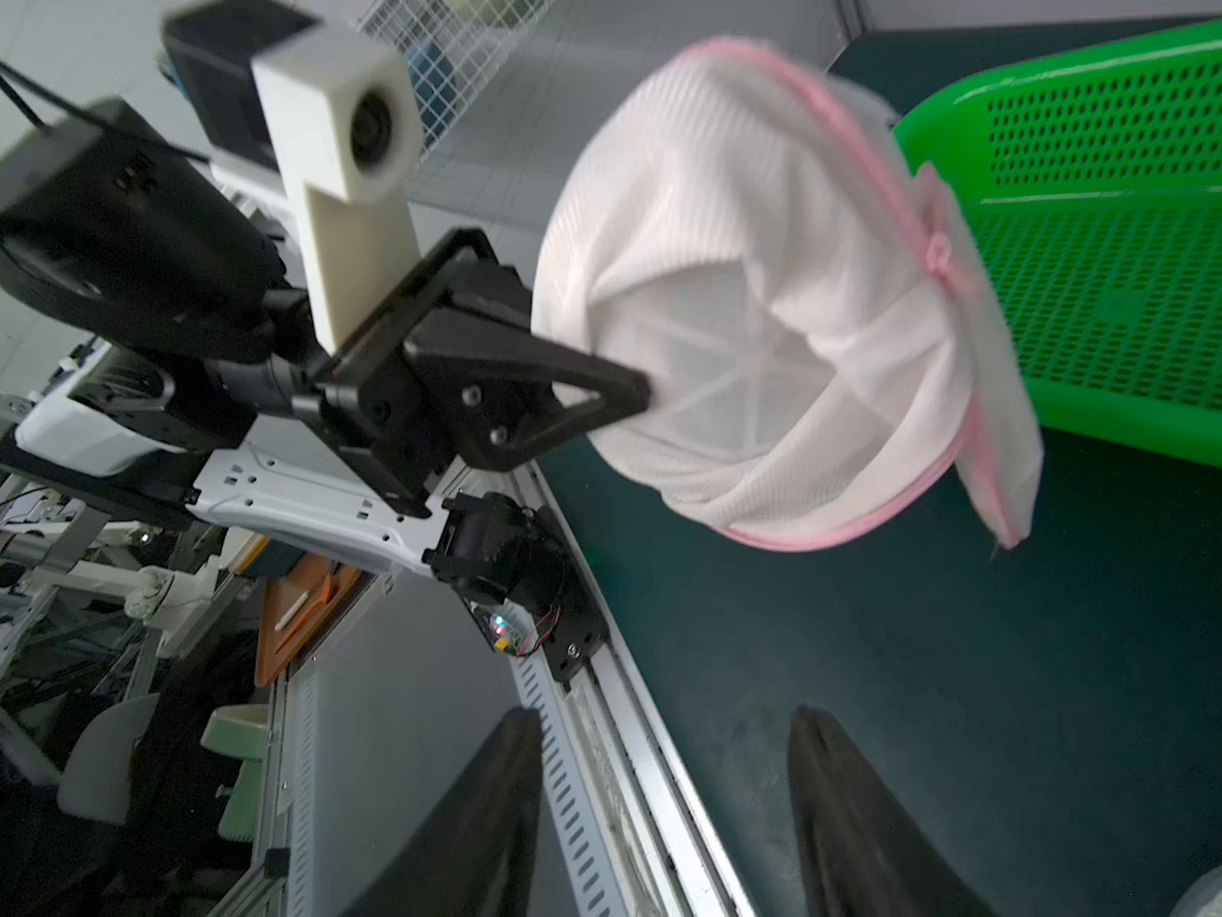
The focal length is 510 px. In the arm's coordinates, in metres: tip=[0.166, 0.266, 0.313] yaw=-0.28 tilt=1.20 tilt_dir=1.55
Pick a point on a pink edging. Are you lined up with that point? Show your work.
Pink edging: at (935, 254)
Spot straight below the gripper: (947, 832)
Gap right in the picture ≈ 0.077 m (measured parallel to the ground, though from here the point appears left of the landing spot)
Gap up in the picture ≈ 0.113 m
Picture right, in the arm's axes = (cos(yaw), sin(yaw)) = (cos(-0.28), sin(-0.28)) = (0.961, -0.276)
Picture up, in the arm's axes = (-sin(yaw), cos(yaw)) = (0.276, 0.961)
Move = gap right * picture right + gap up * picture up = 0.077 * (0.961, -0.276) + 0.113 * (0.276, 0.961) = (0.105, 0.087) m
Goal = tip + move = (0.166, 0.266) + (0.105, 0.087) = (0.271, 0.353) m
Distance to move = sqrt(0.105^2 + 0.087^2) = 0.136 m
Lined up (within 0.02 m)? 0.136 >= 0.02, so no
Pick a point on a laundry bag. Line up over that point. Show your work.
Laundry bag: at (737, 261)
Spot straight below the gripper: (947, 832)
Gap right in the picture ≈ 0.030 m (measured parallel to the ground, though from here the point appears left of the landing spot)
Gap up in the picture ≈ 0.104 m
Picture right, in the arm's axes = (cos(yaw), sin(yaw)) = (cos(-0.28), sin(-0.28)) = (0.961, -0.276)
Picture up, in the arm's axes = (-sin(yaw), cos(yaw)) = (0.276, 0.961)
Move = gap right * picture right + gap up * picture up = 0.030 * (0.961, -0.276) + 0.104 * (0.276, 0.961) = (0.058, 0.092) m
Goal = tip + move = (0.166, 0.266) + (0.058, 0.092) = (0.224, 0.358) m
Distance to move = sqrt(0.058^2 + 0.092^2) = 0.109 m
Lined up already (within 0.02 m)? 0.109 >= 0.02, so no
